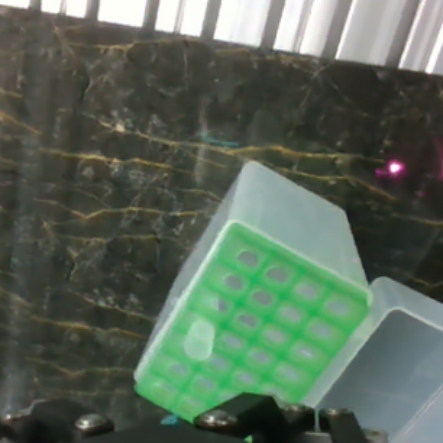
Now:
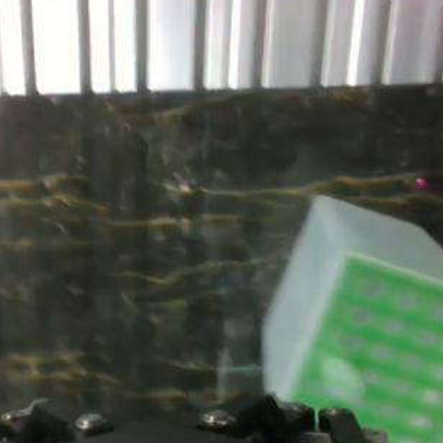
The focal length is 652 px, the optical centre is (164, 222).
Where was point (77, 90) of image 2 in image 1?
[25, 5]
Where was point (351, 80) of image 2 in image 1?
[301, 47]
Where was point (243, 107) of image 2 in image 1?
[190, 55]
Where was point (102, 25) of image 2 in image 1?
out of view
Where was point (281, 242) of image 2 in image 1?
[206, 199]
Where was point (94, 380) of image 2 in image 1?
[6, 298]
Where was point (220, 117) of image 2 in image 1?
[166, 61]
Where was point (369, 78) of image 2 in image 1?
[321, 49]
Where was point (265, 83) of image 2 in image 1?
[215, 34]
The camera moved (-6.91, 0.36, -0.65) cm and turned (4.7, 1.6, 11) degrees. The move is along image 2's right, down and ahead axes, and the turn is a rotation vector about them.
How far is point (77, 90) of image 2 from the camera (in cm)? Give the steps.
In image 1: (25, 5)
Lens distortion: small
With the camera's turn undone = (25, 5) rotated by (-4.7, -1.6, -11) degrees = (-24, 93)
Disparity in x = -24 − 77 = -101 px
Pixels from centre = -24 − 164 = -188 px
Depth = (focal length × move right − pixels from centre × move ahead) ÷ disparity = (652 × (-6.91) − (-188) × (-0.65)) ÷ (-101) = (-4505.32 − 122.2) ÷ (-101) = -4627.52 ÷ (-101) = 45.8 cm
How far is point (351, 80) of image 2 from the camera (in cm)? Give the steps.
In image 1: (301, 47)
Lens distortion: small
With the camera's turn undone = (301, 47) rotated by (-4.7, -1.6, -11) degrees = (250, 83)
Disparity in x = 250 − 351 = -101 px
Pixels from centre = 250 − 164 = 86 px
Depth = (focal length × move right − pixels from centre × move ahead) ÷ disparity = (652 × (-6.91) − 86 × (-0.65)) ÷ (-101) = (-4505.32 − (-55.9)) ÷ (-101) = -4449.42 ÷ (-101) = 44.1 cm
